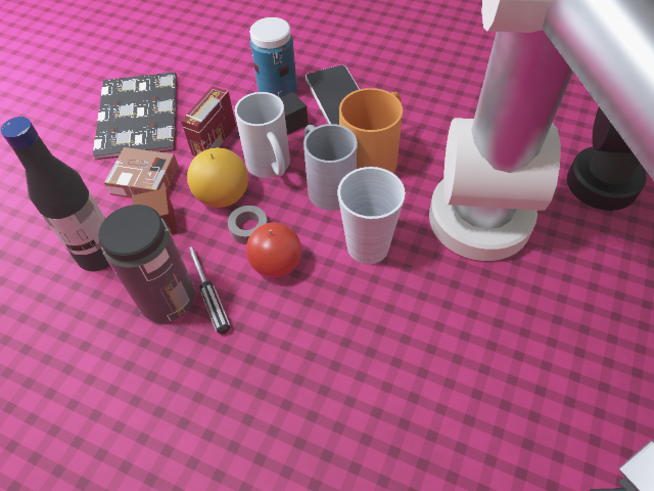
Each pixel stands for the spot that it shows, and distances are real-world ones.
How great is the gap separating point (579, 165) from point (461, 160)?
248 mm

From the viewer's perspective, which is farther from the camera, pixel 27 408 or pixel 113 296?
pixel 113 296

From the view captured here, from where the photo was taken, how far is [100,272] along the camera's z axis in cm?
74.1

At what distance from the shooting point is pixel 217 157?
749 millimetres

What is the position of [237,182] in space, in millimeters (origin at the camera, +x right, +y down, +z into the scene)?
(-121, -85, 754)

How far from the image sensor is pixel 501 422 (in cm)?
61.5

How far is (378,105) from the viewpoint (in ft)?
2.617

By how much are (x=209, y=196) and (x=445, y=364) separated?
1.220 feet

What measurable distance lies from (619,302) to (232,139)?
592 millimetres

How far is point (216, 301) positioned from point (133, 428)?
0.170 m

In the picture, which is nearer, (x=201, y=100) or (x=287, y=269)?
(x=287, y=269)

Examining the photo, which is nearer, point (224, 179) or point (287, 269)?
point (287, 269)

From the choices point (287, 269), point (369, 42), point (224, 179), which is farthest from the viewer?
point (369, 42)

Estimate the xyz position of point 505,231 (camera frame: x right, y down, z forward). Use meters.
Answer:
(0.229, -0.018, 0.717)

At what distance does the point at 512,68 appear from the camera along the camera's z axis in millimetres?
524

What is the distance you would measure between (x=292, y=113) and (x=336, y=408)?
0.447 m

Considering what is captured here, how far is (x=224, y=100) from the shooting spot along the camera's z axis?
83.1 centimetres

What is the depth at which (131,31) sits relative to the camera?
104.3cm

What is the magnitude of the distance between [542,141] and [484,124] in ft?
0.219

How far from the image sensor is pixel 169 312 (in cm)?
67.5

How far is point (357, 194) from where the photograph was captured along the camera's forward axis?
707 millimetres

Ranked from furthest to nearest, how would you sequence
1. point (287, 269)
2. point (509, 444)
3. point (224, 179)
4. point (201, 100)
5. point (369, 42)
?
point (369, 42) > point (201, 100) > point (224, 179) > point (287, 269) > point (509, 444)

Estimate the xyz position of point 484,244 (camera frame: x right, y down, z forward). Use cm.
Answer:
(20.0, -0.1, 70.7)
